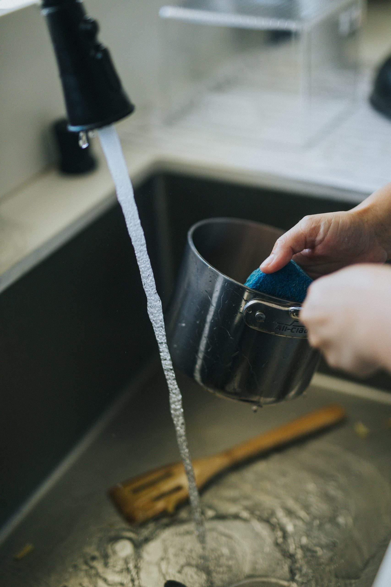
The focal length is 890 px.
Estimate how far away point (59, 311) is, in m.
0.942
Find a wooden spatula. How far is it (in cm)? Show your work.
Position in the image: (174, 478)
Opposite edges: (118, 508), (343, 409)
Span in pixels = √((343 − 118)² + (508 − 409)²) = 246 px
True span ≈ 27.7 cm
Distance = focal length × true span / span in pixels = 890 × 27.7 / 246 = 100.2 cm
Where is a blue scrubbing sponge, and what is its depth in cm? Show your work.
Position in the image: (281, 282)
Opposite edges: (246, 281), (309, 284)
Span in pixels = √((309 − 246)² + (284 − 281)²) = 63 px
True span ≈ 5.7 cm
Distance = focal length × true span / span in pixels = 890 × 5.7 / 63 = 80.5 cm
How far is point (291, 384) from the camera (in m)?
0.834
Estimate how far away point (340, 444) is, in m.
1.085
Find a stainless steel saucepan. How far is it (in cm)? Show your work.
Position in the image: (236, 319)
Opposite edges: (200, 222), (267, 403)
Span in pixels = √((267 − 200)² + (403 − 222)²) = 193 px
True span ≈ 17.6 cm
Distance = focal length × true span / span in pixels = 890 × 17.6 / 193 = 81.2 cm
